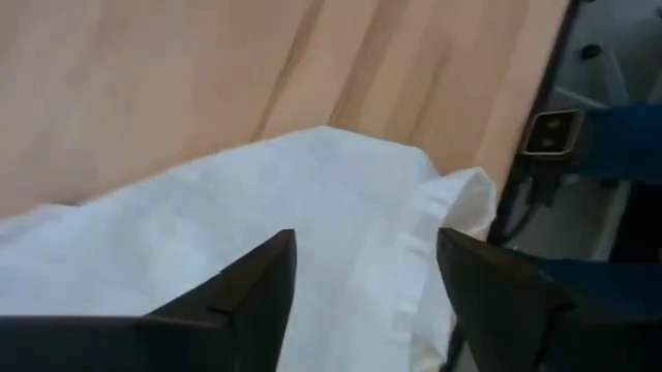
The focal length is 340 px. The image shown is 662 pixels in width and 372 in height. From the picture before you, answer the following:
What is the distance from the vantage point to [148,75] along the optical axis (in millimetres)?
208

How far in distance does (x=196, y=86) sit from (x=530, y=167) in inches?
11.20

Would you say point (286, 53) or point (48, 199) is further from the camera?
point (286, 53)

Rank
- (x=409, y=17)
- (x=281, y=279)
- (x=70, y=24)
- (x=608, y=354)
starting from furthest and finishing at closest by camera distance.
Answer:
(x=409, y=17), (x=70, y=24), (x=281, y=279), (x=608, y=354)

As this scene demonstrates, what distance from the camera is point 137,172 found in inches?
8.20

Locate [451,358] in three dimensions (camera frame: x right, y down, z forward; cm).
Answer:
(10.7, 15.2, 30.1)

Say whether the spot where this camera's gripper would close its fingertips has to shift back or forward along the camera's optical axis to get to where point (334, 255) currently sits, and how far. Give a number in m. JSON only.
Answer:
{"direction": "forward", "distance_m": 0.129}

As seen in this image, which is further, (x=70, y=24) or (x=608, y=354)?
(x=70, y=24)

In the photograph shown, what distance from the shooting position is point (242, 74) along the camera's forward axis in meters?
0.227

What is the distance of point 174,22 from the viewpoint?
8.32 inches

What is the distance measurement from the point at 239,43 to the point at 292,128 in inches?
2.61

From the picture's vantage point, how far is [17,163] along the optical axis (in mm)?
188

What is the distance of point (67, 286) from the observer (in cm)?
17.7

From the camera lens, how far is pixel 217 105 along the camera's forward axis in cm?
22.3

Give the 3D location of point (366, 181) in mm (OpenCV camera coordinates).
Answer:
(25, -7, 254)

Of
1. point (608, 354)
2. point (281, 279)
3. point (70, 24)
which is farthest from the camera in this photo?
point (70, 24)

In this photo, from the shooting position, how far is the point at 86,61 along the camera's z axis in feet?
0.644

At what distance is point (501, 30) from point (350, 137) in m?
0.184

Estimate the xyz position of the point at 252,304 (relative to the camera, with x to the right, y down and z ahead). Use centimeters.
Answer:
(-1.6, 2.3, 6.6)

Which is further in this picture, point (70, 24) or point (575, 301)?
point (70, 24)

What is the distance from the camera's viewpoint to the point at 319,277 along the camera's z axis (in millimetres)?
235

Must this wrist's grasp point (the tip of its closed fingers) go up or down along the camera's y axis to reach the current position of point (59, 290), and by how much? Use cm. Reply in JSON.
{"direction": "down", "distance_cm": 3.5}

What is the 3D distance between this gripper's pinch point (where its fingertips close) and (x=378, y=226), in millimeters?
140

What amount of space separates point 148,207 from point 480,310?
0.616 ft

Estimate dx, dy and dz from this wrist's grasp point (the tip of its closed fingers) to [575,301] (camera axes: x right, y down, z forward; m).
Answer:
(0.034, 0.001, -0.049)

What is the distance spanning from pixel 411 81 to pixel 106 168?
0.227 meters

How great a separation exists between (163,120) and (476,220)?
0.236 metres
